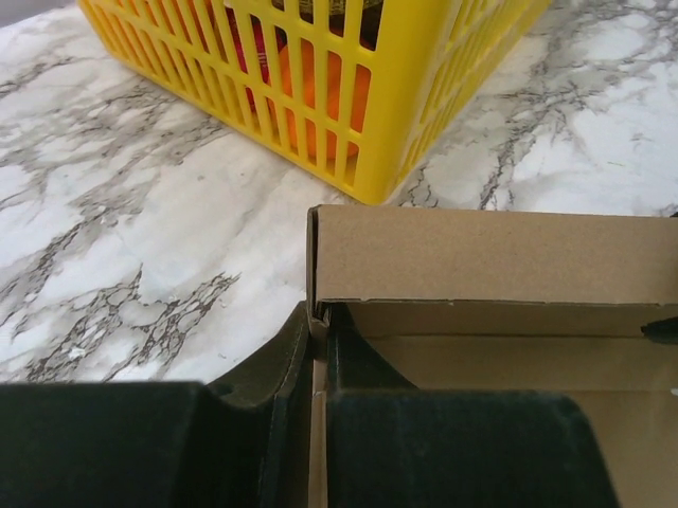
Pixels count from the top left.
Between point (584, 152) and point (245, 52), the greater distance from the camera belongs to point (584, 152).
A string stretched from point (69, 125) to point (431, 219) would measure 0.304 m.
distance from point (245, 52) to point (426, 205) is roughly 0.145 m
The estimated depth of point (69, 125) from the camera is 0.298 m.
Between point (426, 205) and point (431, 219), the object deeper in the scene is point (426, 205).
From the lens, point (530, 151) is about 0.311 m away.
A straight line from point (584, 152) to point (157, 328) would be 0.322 m long.
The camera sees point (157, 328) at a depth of 0.226 m.
